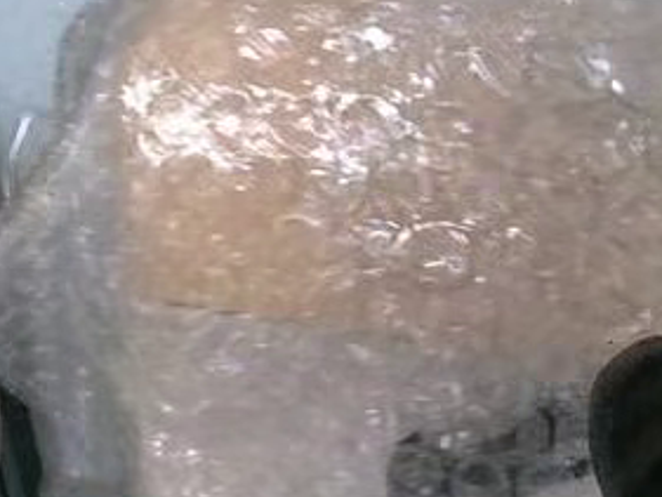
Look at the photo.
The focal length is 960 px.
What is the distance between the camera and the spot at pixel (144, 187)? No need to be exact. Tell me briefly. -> It's 167 mm away.
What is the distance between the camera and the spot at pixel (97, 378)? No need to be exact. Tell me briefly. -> It's 197 mm away.
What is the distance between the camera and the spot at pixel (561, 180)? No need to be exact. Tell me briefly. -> It's 149 mm away.
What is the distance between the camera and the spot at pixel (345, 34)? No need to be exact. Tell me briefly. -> It's 153 mm away.
